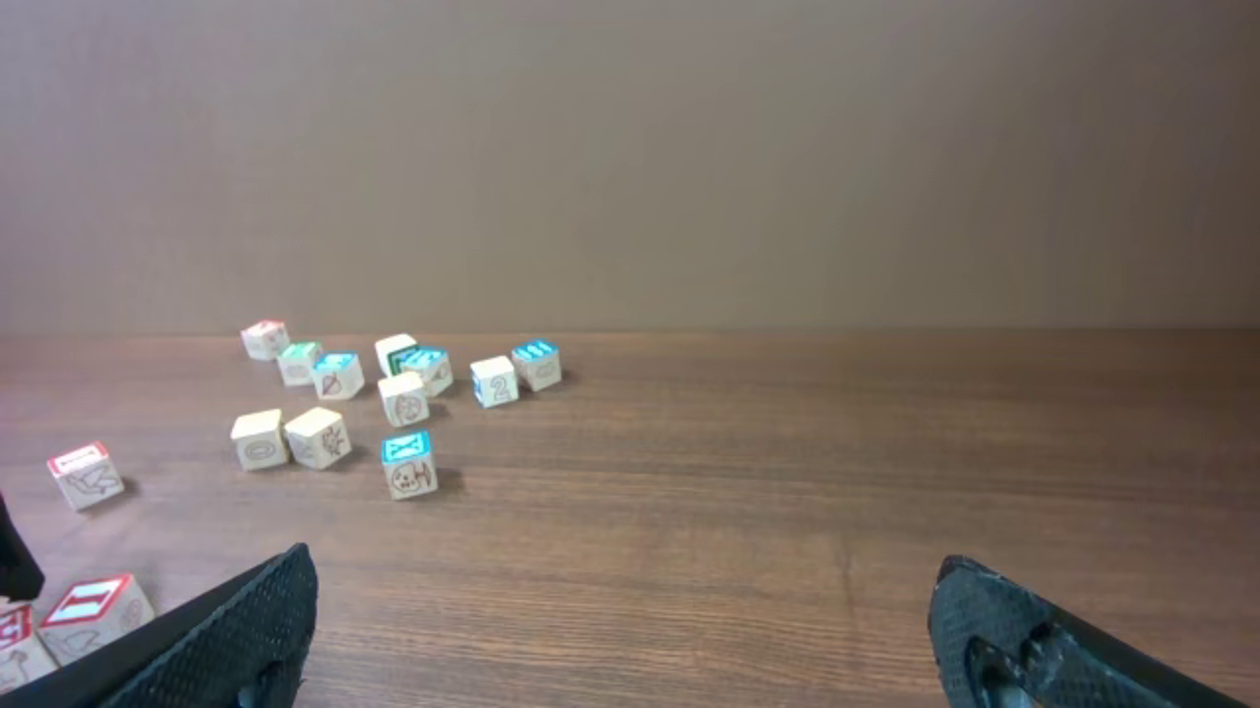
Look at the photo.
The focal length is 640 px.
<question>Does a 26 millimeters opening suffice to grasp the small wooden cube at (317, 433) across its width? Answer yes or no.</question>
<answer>no</answer>
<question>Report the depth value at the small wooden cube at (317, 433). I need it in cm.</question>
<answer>~44.7 centimeters</answer>
